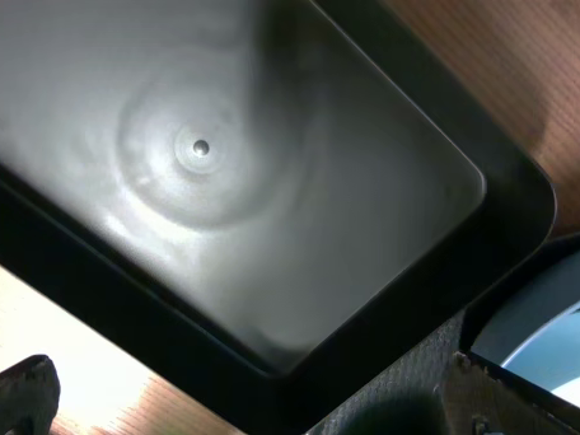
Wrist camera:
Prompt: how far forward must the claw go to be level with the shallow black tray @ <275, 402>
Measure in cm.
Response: About 10 centimetres, forward only.

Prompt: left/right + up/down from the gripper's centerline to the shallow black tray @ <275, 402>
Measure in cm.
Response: Shift it 1 centimetre to the right and 12 centimetres down.

